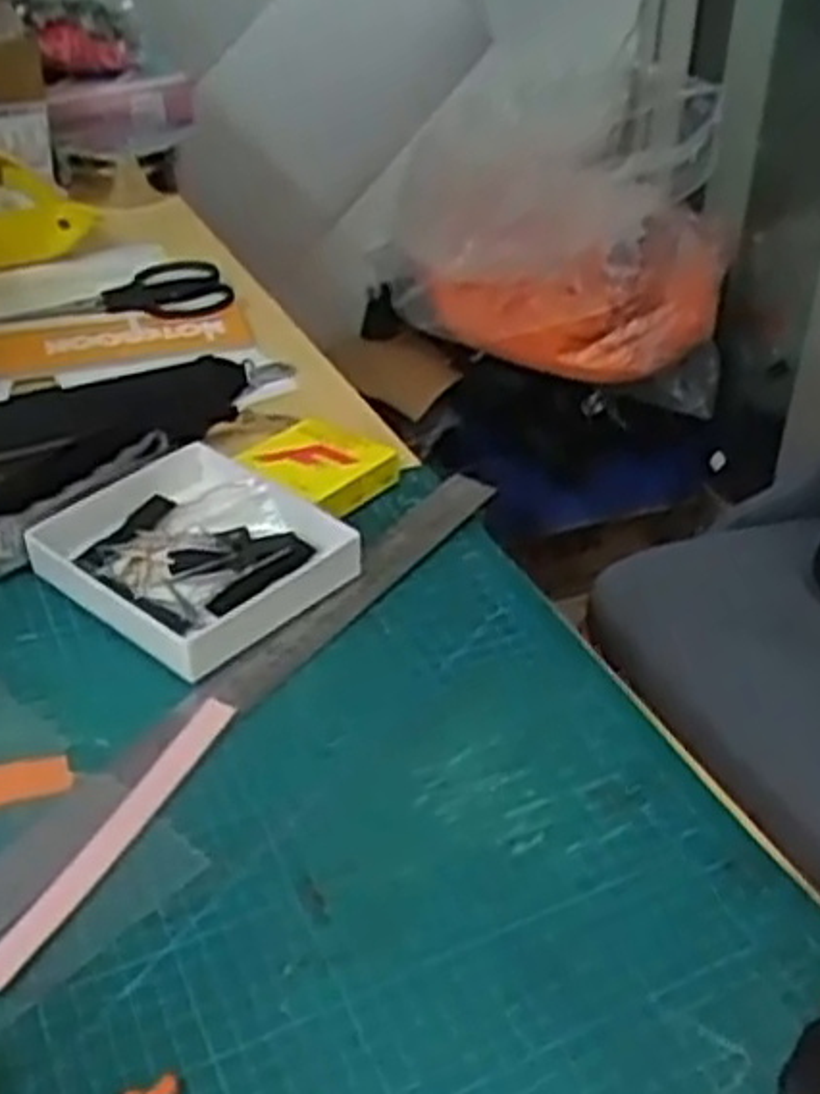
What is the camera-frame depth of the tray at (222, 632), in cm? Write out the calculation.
Edge pixels: (26, 539), (360, 569)
Real span across the view: about 17.4 cm
Span in pixels = sqrt((360 - 26)^2 + (569 - 539)^2) = 335 px
Focal length: about 1220 px
Depth = focal length * real span / span in pixels = 1220 * 17.4 / 335 = 63.4 cm
